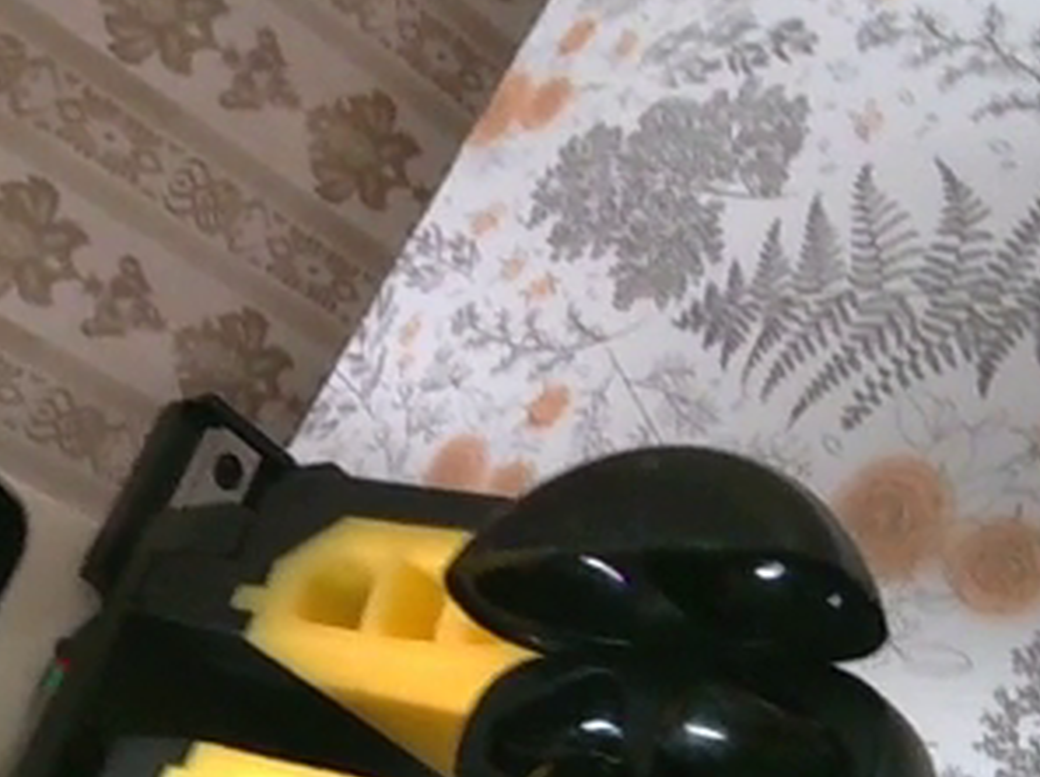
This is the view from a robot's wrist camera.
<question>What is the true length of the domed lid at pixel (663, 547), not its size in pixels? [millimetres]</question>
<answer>About 41 millimeters.</answer>
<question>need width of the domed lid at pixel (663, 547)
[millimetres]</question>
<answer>About 20 millimeters.</answer>
